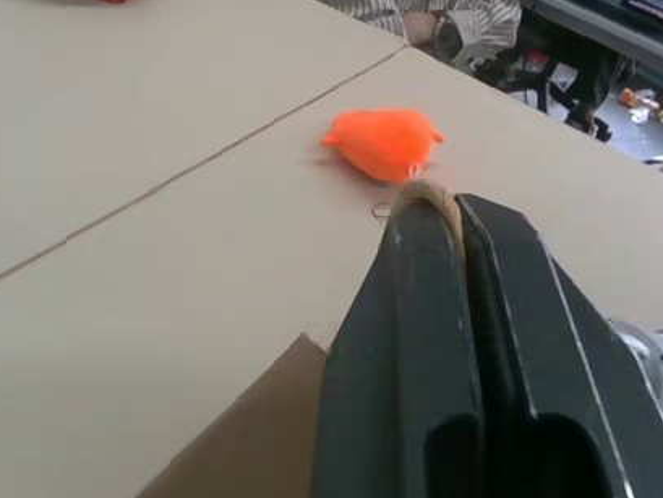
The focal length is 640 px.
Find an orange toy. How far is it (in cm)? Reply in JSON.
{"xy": [386, 141], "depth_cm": 50.4}
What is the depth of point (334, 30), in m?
0.802
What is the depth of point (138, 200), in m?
0.447
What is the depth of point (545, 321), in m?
0.065
